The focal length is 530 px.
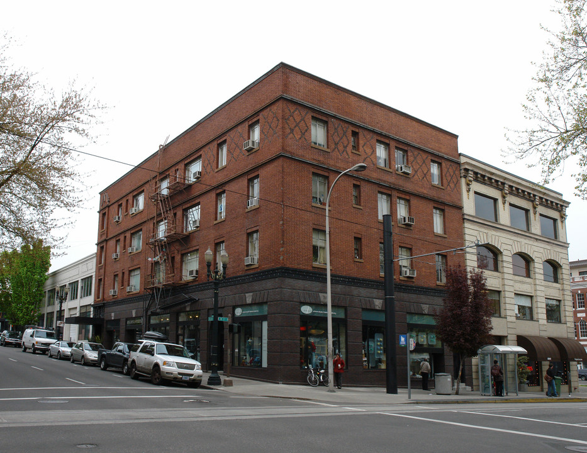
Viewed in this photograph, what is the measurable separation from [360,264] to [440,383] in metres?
7.26

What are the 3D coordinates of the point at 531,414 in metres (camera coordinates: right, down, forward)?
(7.69, 6.07, 17.27)

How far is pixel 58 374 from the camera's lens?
24.0m

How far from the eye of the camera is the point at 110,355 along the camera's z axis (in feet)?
92.6

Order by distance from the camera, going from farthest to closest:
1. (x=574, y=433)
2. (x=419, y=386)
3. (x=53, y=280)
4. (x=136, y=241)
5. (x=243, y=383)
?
(x=53, y=280) → (x=136, y=241) → (x=419, y=386) → (x=243, y=383) → (x=574, y=433)

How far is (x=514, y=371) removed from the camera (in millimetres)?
30562

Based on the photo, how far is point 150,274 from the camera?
38.2 meters

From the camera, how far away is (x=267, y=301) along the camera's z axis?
85.4 ft

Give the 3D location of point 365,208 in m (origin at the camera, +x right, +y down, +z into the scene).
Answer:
(4.02, -1.01, 29.97)

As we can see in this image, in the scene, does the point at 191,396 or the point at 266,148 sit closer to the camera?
the point at 191,396

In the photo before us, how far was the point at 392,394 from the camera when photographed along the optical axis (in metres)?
23.9

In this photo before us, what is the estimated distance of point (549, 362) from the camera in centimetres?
3938

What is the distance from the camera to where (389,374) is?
24.1m

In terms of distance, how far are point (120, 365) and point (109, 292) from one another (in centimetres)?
1890

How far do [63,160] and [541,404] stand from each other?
2369 centimetres

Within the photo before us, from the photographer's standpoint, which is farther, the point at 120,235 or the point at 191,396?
the point at 120,235

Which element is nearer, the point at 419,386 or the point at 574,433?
the point at 574,433

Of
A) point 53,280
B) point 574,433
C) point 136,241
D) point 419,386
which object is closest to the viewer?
point 574,433

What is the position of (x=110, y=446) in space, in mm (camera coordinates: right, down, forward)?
(-2997, 3599, 8742)

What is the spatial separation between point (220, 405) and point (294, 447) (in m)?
7.04

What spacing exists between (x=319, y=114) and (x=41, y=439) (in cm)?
2265

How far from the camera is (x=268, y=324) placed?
25.8 metres

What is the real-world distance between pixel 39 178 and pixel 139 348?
8.85m
